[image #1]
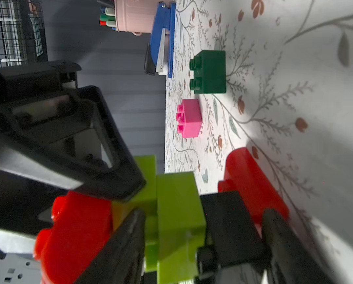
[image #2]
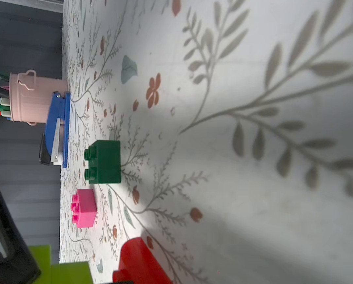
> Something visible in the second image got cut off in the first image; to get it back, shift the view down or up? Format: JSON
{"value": "up"}
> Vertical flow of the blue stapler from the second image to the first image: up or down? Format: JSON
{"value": "up"}
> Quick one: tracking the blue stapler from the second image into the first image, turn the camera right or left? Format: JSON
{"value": "right"}
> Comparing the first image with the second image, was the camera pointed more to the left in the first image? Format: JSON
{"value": "yes"}
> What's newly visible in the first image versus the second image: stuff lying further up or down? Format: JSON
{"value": "down"}
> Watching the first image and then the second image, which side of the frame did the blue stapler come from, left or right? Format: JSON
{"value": "right"}
